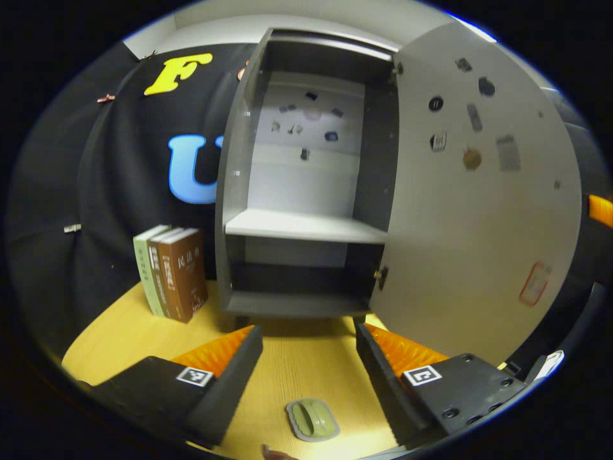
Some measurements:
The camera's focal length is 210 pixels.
The surface at (x=294, y=283) lies at a distance from the wooden table near (x=296, y=364) of about 0.237 m.
The wooden table near (x=296, y=364) lies at roughly 0.357 m from the camera.
The depth of the surface at (x=294, y=283) is 0.518 m.
The camera is separated from the surface at (x=433, y=323) by 0.238 m.
The camera is separated from the surface at (x=215, y=162) by 0.703 m.
The surface at (x=212, y=101) lies at roughly 0.618 m from the camera.
The distance from the camera to the surface at (x=169, y=241) is 0.384 m.
The surface at (x=205, y=197) lies at roughly 0.722 m from the camera.
